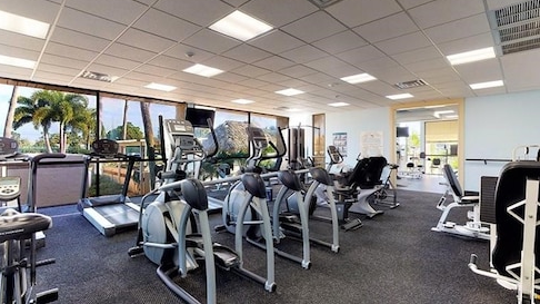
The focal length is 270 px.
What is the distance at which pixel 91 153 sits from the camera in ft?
15.9

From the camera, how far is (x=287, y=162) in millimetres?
5672

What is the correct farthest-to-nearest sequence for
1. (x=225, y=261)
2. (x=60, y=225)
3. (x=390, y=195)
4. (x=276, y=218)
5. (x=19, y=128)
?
(x=390, y=195), (x=19, y=128), (x=60, y=225), (x=276, y=218), (x=225, y=261)

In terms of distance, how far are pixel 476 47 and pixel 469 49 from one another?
9 centimetres

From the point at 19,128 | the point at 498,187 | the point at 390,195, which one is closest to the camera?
the point at 498,187

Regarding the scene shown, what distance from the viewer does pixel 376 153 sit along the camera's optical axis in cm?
917

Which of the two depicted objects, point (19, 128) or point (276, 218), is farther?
point (19, 128)

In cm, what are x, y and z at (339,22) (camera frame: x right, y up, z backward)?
(80, 149, -311)

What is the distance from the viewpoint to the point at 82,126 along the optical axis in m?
6.58

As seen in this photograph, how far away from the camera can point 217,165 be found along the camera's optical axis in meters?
6.23

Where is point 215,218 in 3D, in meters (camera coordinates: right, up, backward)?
(-0.98, -1.19, -4.92)

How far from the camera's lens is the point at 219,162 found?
6443 millimetres

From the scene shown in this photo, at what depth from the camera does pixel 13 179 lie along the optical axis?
3.06 metres

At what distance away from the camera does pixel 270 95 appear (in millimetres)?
7218

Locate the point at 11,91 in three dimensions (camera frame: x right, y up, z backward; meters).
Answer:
(-5.43, 1.27, -5.79)

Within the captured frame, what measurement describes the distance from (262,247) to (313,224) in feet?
4.60

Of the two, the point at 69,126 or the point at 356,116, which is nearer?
the point at 69,126

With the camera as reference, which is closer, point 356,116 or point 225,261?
point 225,261

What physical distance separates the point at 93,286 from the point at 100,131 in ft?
17.2

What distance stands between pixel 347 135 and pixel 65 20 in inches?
342

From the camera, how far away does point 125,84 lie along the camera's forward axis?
6.05 metres

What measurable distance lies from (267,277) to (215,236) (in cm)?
160

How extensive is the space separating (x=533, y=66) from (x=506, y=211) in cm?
452
